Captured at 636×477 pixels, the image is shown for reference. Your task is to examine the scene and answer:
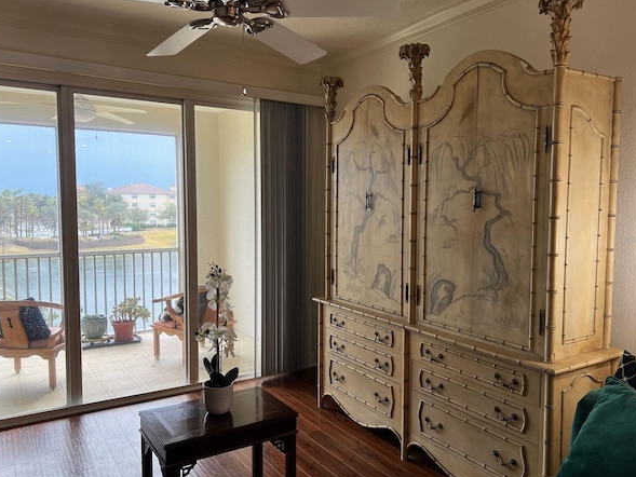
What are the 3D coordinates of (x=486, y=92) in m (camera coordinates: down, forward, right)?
(-0.69, 2.33, 0.80)

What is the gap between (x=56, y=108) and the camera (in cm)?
331

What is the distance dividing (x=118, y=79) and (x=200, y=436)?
2.54 meters

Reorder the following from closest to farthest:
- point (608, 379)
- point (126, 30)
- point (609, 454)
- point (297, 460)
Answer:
point (609, 454) < point (608, 379) < point (297, 460) < point (126, 30)

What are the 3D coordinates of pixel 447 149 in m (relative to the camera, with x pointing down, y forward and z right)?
(-0.46, 2.55, 0.67)

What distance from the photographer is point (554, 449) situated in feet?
6.80

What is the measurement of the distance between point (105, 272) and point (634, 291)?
3.29 meters

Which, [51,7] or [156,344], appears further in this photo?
[156,344]

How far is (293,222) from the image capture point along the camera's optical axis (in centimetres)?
418

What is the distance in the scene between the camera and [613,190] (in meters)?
2.23

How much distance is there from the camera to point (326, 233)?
3.46 meters

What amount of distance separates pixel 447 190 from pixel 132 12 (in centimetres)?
233

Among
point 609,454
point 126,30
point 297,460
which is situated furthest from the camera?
point 126,30

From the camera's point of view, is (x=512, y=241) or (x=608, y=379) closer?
(x=608, y=379)

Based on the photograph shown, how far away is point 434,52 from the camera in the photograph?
3294mm

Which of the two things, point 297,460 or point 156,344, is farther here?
point 156,344

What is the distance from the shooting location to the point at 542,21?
2650mm

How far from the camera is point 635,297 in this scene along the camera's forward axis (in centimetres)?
233

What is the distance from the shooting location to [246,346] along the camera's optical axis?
4.25 metres

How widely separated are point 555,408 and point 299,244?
2.53 m

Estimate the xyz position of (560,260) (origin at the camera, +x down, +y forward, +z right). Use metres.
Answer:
(0.09, 2.08, 1.03)

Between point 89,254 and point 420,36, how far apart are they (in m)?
2.79

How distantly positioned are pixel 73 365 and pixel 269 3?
2.85 meters
